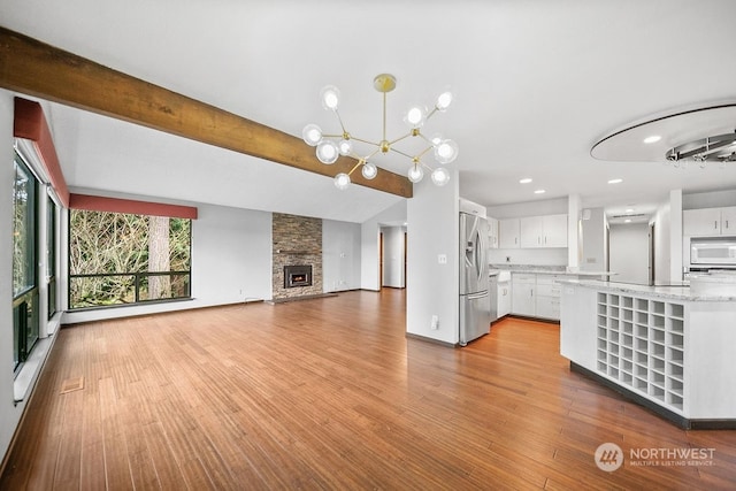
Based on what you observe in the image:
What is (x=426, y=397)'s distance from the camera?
2650 millimetres

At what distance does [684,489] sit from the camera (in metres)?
1.62

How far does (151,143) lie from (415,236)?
4082 mm

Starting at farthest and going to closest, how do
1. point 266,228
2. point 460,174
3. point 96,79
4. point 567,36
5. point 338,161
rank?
point 266,228 → point 460,174 → point 338,161 → point 96,79 → point 567,36

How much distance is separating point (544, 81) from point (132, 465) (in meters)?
3.74

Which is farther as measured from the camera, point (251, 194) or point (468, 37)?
point (251, 194)

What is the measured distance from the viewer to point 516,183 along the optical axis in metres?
4.90

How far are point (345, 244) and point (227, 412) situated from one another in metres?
7.59

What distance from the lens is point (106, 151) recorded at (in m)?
4.14

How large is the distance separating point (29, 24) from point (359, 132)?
87.4 inches

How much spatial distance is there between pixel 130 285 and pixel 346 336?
480 centimetres

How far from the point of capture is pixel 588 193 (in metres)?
5.50

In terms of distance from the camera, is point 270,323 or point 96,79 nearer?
point 96,79

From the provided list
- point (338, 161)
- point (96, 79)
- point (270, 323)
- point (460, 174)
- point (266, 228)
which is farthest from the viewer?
point (266, 228)

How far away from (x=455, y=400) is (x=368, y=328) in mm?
2678

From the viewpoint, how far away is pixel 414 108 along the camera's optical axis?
68.1 inches

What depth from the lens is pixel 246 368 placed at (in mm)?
3318

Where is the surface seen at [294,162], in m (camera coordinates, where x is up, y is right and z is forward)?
(0.89, -0.79, 3.07)

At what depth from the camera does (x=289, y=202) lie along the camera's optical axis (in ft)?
23.8

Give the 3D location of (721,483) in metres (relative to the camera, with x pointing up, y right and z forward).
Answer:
(-1.39, 2.06, 1.66)

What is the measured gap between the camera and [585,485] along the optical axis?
163 cm

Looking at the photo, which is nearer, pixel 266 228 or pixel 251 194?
pixel 251 194

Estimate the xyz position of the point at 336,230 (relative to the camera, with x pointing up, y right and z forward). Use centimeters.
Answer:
(50, -106, 959)
